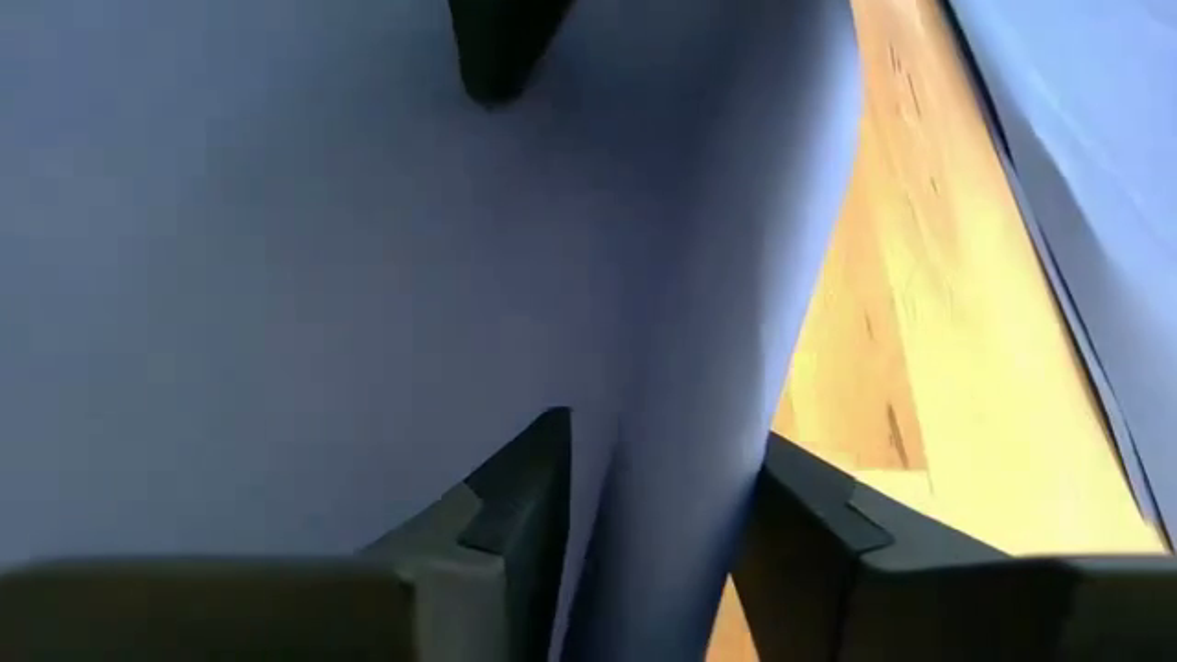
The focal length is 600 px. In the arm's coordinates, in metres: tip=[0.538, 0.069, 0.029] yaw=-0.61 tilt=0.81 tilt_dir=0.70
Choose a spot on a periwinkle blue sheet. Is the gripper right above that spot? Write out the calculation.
Periwinkle blue sheet: at (337, 265)
Where the gripper would land: (646, 434)
Offset right in the picture ≈ -0.064 m
Offset up in the picture ≈ 0.043 m
Picture right, in the arm's axes = (cos(yaw), sin(yaw)) = (cos(-0.61), sin(-0.61)) = (0.820, -0.573)
Picture up, in the arm's axes = (-sin(yaw), cos(yaw)) = (0.573, 0.820)
Move = offset right * picture right + offset up * picture up = -0.064 * (0.820, -0.573) + 0.043 * (0.573, 0.820) = (-0.028, 0.072) m
New position = tip + move = (0.538, 0.069) + (-0.028, 0.072) = (0.510, 0.141) m
Distance to move = sqrt((-0.028)^2 + 0.072^2) = 0.077 m
Lined up (within 0.02 m)? 0.077 >= 0.02, so no
